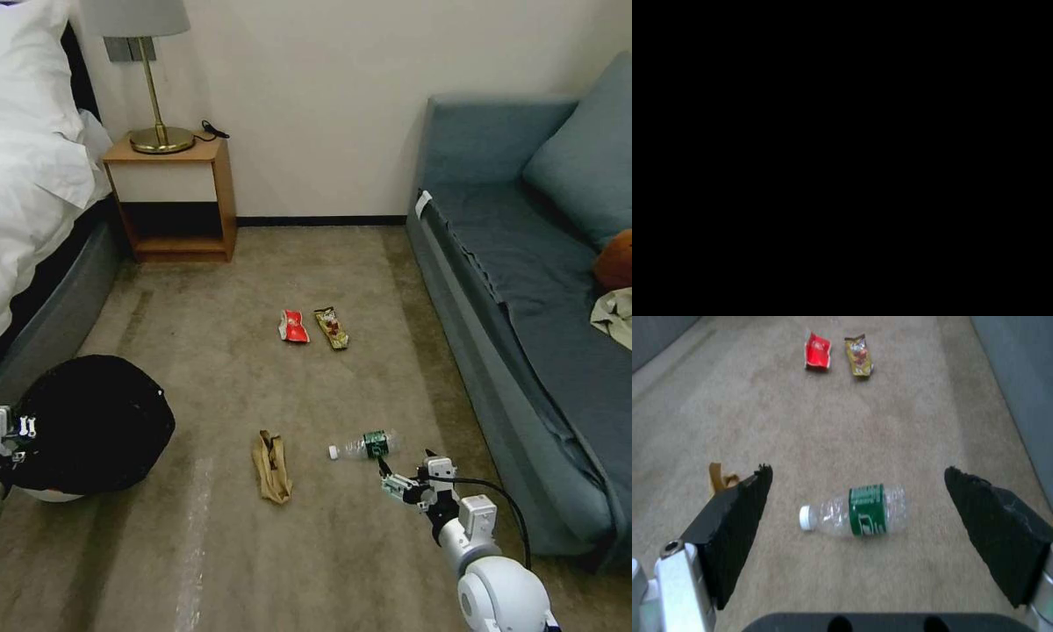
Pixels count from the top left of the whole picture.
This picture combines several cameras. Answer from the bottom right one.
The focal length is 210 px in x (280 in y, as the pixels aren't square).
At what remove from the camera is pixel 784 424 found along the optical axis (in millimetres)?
555

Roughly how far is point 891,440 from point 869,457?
0.064m

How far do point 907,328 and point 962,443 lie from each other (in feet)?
1.616

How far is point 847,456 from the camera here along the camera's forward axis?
1.547ft

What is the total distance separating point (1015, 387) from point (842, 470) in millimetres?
410

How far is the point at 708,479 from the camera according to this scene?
18.56 inches

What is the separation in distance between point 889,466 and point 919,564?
16.5 cm

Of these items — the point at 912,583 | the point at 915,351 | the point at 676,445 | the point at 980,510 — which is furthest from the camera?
the point at 915,351

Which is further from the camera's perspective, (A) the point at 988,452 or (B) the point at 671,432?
(B) the point at 671,432

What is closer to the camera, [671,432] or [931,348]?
[671,432]

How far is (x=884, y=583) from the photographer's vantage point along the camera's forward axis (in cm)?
32.3

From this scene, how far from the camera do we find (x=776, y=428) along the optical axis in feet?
1.795

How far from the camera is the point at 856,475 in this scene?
440 millimetres

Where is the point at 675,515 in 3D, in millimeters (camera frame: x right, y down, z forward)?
(-338, 60, 425)

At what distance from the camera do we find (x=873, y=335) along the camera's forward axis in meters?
0.790

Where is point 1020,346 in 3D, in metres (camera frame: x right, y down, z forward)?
(0.378, -0.206, 0.456)

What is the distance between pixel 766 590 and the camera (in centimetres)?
33.2

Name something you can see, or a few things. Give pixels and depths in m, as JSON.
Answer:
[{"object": "bottle", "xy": [857, 515], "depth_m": 0.323}]
